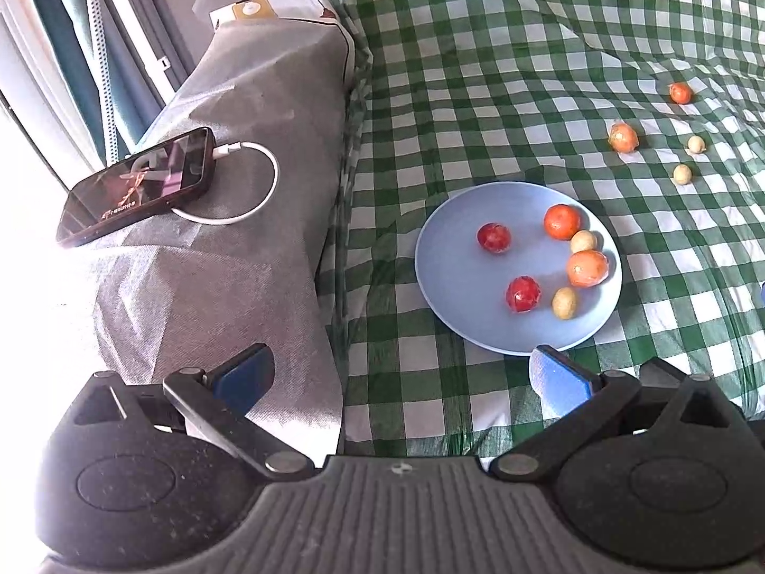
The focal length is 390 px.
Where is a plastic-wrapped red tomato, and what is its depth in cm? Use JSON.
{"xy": [522, 297], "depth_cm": 32.4}
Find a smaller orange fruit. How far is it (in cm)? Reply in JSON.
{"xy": [587, 268], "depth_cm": 32.9}
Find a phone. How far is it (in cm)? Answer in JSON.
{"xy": [173, 173], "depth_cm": 25.2}
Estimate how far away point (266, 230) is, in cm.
26.9
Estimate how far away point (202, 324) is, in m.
0.215
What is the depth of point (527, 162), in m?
0.462
